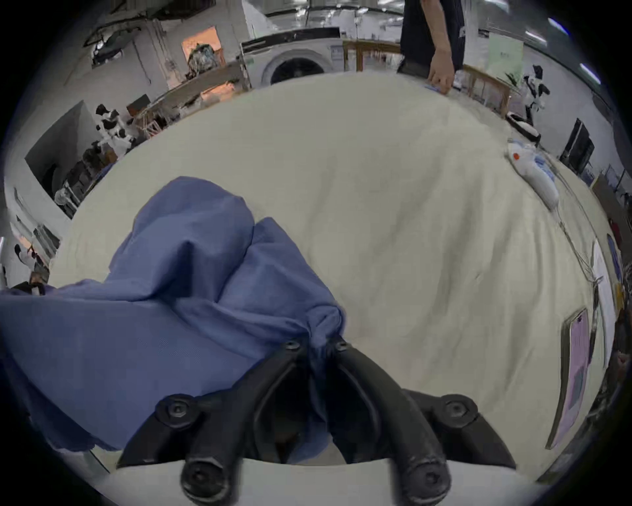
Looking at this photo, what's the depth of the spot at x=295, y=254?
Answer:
0.150 meters
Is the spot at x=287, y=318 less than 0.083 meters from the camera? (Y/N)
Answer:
N
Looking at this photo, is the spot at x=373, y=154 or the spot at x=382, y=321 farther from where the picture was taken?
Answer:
The spot at x=373, y=154
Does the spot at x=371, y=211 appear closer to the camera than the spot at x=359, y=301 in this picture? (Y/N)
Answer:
N
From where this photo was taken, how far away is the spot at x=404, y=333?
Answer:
0.102 meters
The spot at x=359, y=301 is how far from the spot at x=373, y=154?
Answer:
0.161 meters
